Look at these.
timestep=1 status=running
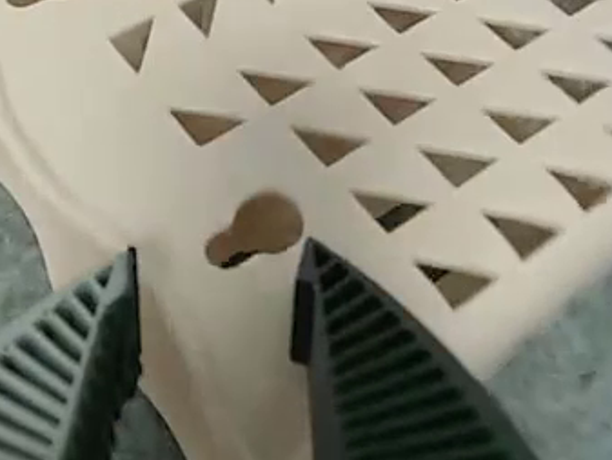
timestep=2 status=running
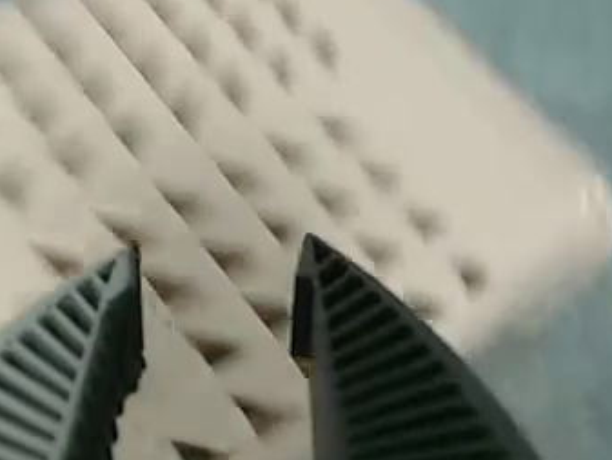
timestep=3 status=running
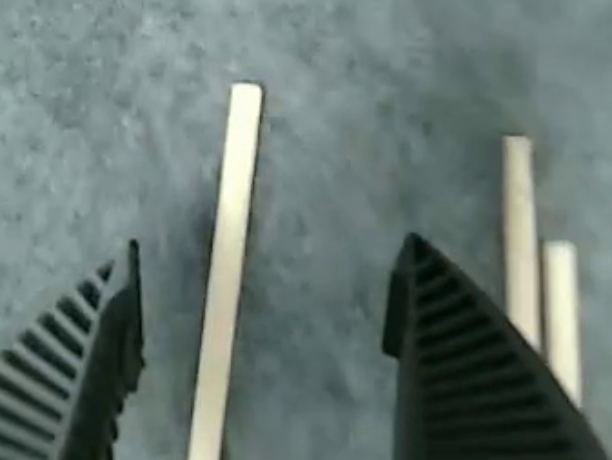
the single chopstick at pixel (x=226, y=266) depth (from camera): 150 millimetres
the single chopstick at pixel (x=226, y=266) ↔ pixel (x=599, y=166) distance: 77 millimetres
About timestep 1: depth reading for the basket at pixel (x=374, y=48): 178 millimetres
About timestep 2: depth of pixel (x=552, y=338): 263 millimetres
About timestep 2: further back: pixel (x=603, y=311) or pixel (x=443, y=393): pixel (x=603, y=311)
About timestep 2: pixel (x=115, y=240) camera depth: 202 millimetres
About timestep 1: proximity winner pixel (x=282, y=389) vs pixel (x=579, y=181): pixel (x=282, y=389)
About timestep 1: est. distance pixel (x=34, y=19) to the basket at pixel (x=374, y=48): 74 millimetres
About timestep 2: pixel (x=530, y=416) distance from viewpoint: 248 millimetres
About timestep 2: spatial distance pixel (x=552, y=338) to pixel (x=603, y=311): 23 millimetres
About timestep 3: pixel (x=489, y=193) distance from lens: 164 millimetres
